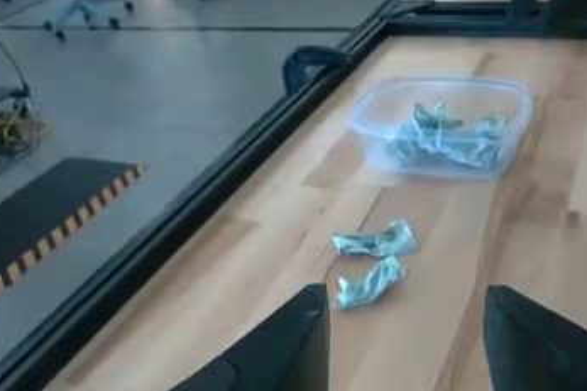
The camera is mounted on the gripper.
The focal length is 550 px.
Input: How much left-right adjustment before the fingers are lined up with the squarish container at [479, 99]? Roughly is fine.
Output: right 10 cm
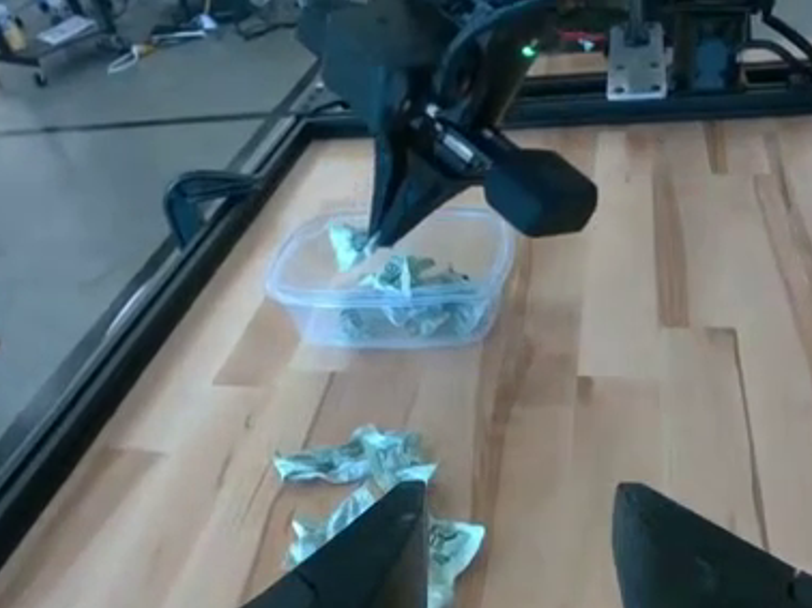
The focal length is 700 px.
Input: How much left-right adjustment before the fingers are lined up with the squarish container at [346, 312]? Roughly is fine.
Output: left 8 cm
